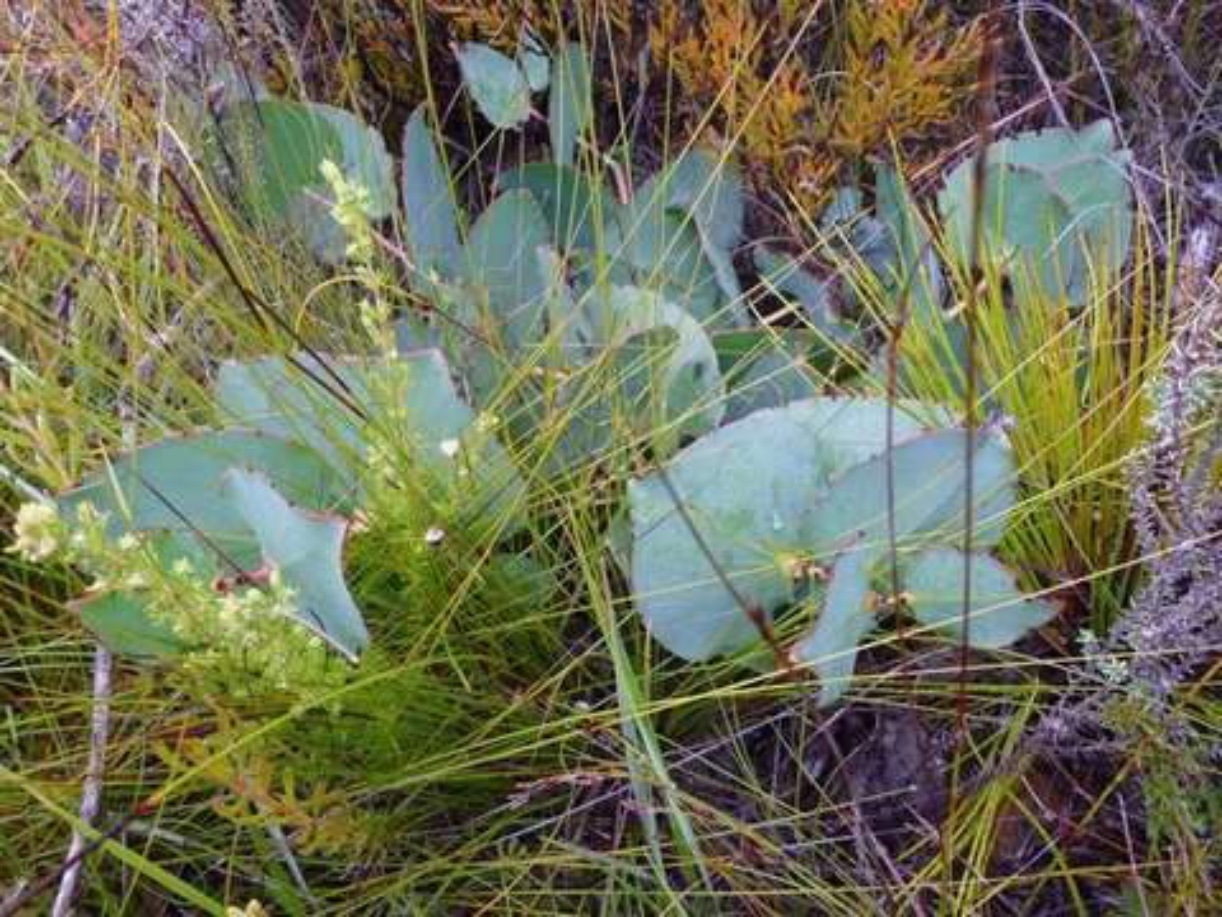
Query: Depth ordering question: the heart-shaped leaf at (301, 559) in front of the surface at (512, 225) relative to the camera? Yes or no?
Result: yes
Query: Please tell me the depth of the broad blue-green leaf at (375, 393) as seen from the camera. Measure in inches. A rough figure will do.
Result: It's roughly 39 inches from the lens.
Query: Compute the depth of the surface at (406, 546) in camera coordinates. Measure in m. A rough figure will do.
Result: Maybe 0.99 metres.
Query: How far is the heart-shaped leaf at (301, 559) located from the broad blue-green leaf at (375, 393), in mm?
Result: 86 millimetres
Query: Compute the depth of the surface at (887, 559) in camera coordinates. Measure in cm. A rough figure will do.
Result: Roughly 97 centimetres.
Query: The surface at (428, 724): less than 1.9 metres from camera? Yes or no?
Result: yes
